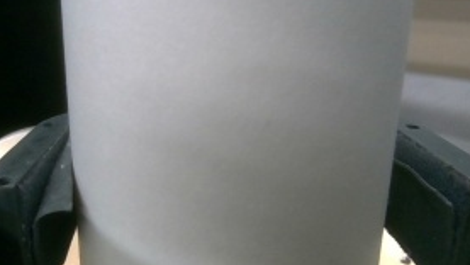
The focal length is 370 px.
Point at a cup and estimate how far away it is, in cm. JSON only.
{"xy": [238, 99], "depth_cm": 5.3}
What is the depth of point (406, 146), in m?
0.080
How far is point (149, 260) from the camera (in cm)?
6.3
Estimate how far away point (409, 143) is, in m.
0.080
